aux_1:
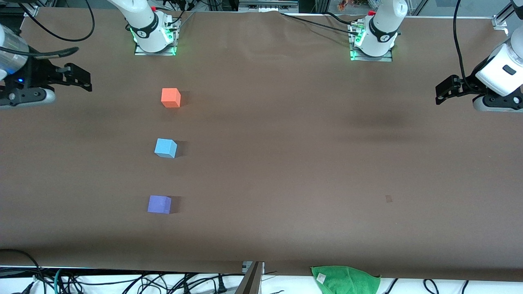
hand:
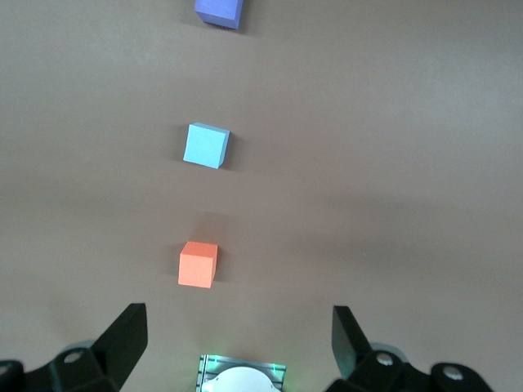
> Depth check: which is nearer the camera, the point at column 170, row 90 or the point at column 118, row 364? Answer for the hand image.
point at column 118, row 364
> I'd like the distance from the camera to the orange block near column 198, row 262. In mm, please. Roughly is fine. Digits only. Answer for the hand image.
575
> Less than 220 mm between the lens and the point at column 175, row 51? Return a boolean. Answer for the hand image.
False
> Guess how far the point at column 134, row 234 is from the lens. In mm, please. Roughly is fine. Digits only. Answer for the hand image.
619
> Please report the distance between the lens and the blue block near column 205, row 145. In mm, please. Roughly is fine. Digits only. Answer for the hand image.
512
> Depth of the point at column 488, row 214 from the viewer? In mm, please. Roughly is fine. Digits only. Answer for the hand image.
606
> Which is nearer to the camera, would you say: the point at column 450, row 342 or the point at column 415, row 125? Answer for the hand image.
point at column 415, row 125
